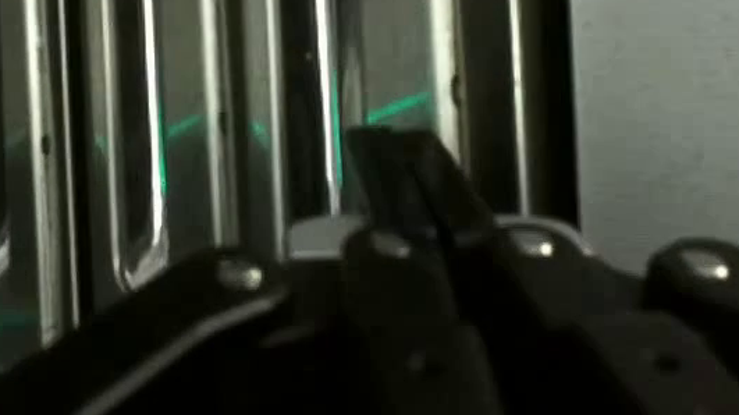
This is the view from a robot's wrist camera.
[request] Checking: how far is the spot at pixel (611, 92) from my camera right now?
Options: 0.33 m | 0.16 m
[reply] 0.16 m
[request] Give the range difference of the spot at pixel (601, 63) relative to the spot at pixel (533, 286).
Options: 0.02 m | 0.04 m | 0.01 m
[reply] 0.04 m
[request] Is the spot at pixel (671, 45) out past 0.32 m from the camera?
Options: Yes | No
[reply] No
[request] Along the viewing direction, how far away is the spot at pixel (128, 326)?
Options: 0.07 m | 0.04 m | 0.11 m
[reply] 0.11 m
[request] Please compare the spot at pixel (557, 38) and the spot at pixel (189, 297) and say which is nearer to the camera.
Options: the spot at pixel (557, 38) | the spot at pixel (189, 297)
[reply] the spot at pixel (189, 297)
